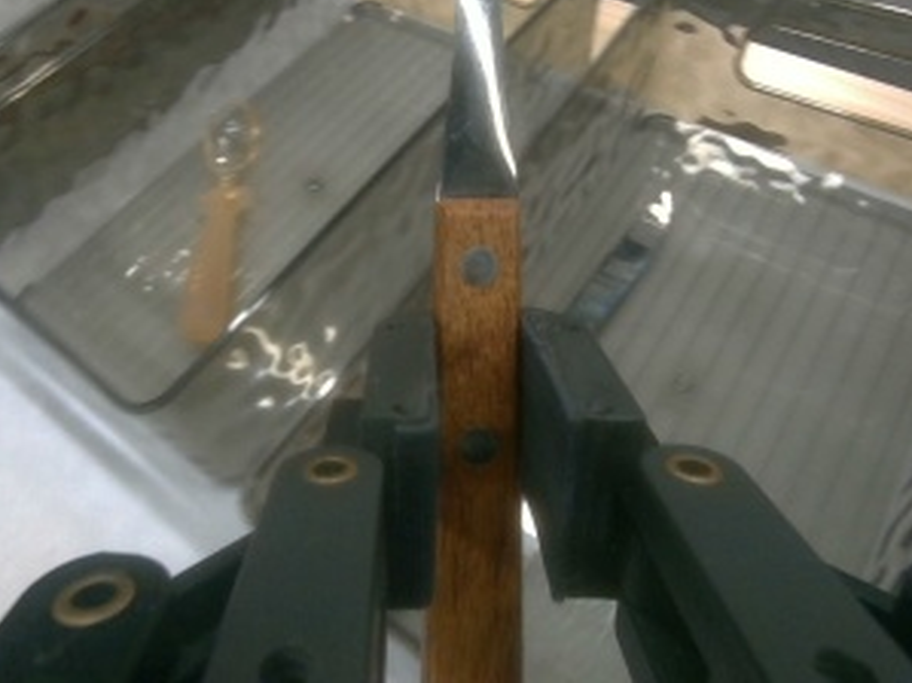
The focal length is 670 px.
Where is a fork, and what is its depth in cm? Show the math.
Pixel: (474, 303)
Edges: (433, 316), (519, 317)
Size in pixels = √((519 - 433)² + (317 - 316)²) = 86 px
Physical size ≈ 1.1 cm
Distance from the camera = focal length × physical size / size in pixels = 670 × 1.1 / 86 = 8.6 cm
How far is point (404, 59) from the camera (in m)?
0.360
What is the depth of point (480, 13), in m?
0.093
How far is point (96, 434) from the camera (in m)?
0.261
